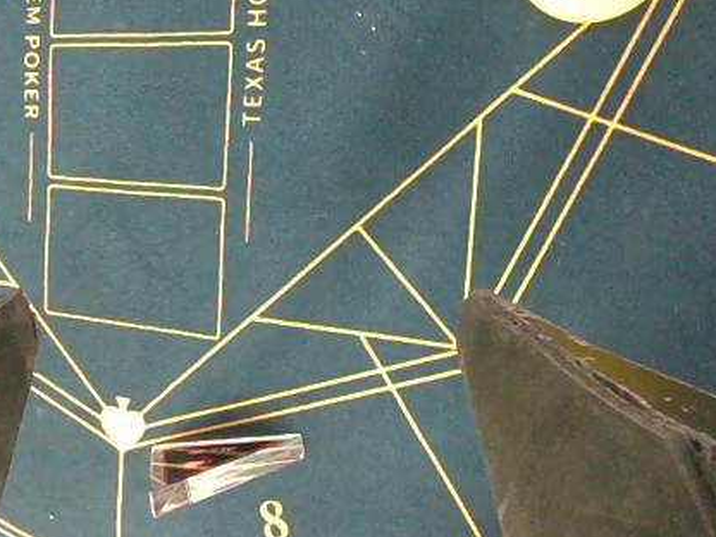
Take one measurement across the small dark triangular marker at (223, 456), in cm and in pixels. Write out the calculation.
Real size ~ 5.4 cm
Endpoints: (151, 483), (277, 436)
Size in the image = sqrt((277 - 151)**2 + (483 - 436)**2) = 134 px
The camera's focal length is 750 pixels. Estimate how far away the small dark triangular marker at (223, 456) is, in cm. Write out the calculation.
Depth = focal length * real size / size in the image = 750 * 5.4 / 134 = 30.2 cm
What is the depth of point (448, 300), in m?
0.276
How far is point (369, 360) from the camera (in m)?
0.289
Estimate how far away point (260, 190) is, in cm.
30.1
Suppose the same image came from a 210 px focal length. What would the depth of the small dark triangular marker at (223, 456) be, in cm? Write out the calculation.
Depth = focal length * real size / size in the image = 210 * 5.4 / 134 = 8.5 cm
